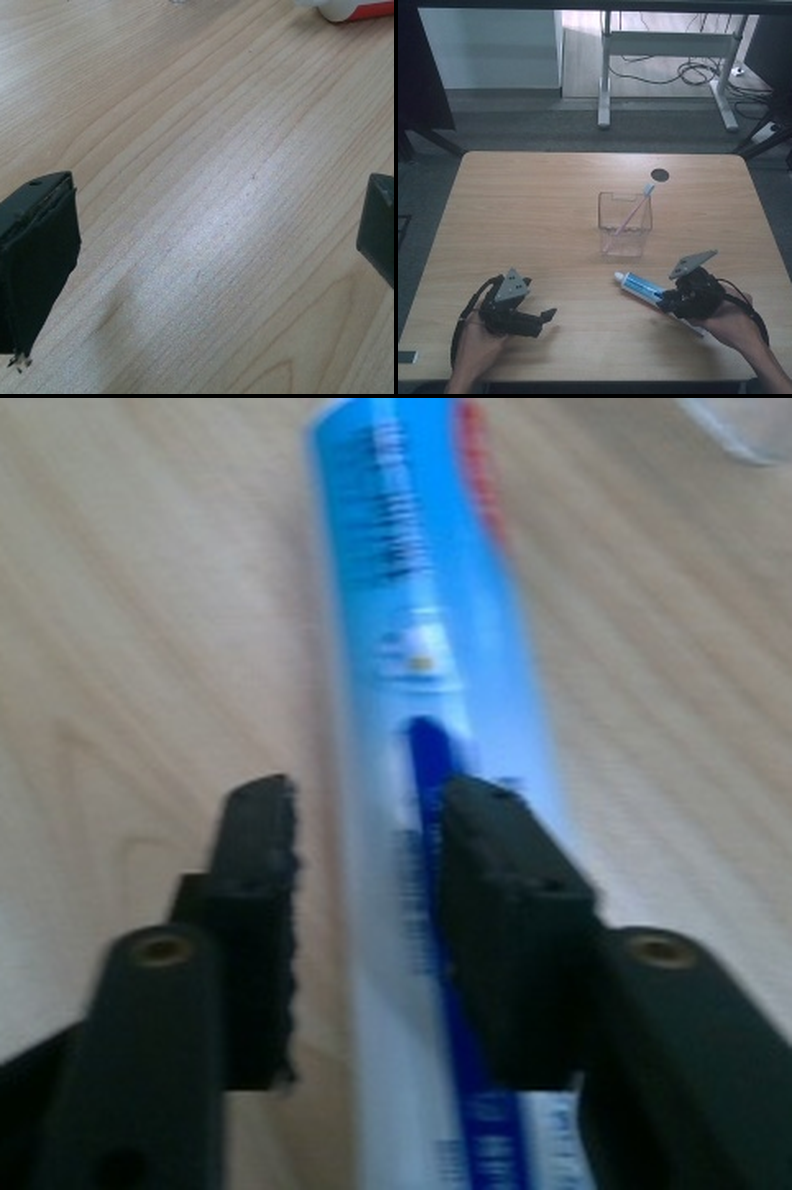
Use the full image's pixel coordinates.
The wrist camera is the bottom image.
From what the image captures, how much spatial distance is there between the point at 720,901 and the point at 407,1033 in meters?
0.076

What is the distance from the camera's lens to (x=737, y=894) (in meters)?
0.148

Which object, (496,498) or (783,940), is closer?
(783,940)

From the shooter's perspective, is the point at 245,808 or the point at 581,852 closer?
the point at 245,808

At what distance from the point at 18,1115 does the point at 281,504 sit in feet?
0.479

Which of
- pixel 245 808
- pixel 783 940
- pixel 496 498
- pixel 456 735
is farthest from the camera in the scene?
pixel 496 498

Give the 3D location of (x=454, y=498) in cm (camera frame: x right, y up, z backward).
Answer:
(1.0, 5.5, -13.4)

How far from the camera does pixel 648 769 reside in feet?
0.506

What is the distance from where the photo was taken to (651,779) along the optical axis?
0.504 ft

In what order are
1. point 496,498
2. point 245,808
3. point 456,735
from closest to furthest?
point 245,808, point 456,735, point 496,498

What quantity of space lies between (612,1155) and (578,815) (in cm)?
8.9

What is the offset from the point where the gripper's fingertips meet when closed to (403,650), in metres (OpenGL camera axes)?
(0.007, 0.031, -0.013)

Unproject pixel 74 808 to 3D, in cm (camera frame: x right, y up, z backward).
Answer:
(-6.9, -0.3, -14.7)

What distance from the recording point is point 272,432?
0.567ft

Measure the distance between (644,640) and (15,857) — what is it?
14.3 cm

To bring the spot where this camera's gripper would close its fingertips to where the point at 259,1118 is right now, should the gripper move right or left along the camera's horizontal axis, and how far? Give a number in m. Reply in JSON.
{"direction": "left", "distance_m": 0.021}

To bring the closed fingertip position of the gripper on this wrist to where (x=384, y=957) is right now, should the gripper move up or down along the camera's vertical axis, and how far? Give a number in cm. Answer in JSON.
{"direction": "down", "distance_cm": 1.7}

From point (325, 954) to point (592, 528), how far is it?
112 mm

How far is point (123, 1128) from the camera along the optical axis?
0.048 meters

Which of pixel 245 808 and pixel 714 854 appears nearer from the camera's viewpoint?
pixel 245 808

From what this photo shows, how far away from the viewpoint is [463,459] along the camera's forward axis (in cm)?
13.9

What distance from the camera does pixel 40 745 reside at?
15.0 cm

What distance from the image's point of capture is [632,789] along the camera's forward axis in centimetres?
15.3

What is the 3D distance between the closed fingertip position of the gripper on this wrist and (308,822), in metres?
0.038

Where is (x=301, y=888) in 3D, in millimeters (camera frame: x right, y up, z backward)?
(-19, -19, -145)

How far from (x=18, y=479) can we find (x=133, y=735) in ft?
0.253

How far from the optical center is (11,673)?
0.506ft
